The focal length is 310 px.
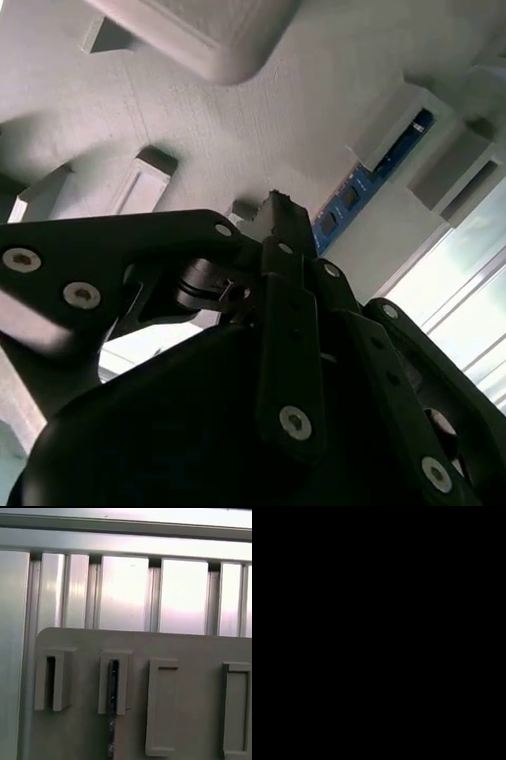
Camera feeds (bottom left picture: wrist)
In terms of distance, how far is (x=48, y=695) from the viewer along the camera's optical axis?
17.6 cm

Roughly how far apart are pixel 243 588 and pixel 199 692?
0.08 metres

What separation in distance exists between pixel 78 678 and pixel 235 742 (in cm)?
10.2

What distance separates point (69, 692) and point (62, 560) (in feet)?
0.28

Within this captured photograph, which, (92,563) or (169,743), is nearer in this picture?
(169,743)

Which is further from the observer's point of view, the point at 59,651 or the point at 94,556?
the point at 94,556

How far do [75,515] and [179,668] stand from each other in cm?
12.0

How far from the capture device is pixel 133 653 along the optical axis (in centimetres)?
19.7

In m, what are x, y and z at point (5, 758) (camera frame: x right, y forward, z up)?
(-0.079, 0.197, -0.081)

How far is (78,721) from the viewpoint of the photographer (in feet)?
0.63

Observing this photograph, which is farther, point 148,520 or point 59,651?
point 148,520

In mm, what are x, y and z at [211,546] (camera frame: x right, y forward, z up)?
(57, 209, 58)

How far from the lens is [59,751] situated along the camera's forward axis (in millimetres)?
186

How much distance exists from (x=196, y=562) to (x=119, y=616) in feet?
0.20

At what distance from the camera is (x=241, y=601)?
20.7 centimetres

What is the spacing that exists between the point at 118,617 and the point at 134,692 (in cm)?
5.0

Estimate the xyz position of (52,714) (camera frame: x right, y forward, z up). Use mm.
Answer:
(-45, 191, -50)

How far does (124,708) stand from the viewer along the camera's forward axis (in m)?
0.17

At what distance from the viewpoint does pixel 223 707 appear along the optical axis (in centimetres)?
18.8

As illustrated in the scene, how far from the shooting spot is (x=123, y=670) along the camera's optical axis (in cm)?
17.3

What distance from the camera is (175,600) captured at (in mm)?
206
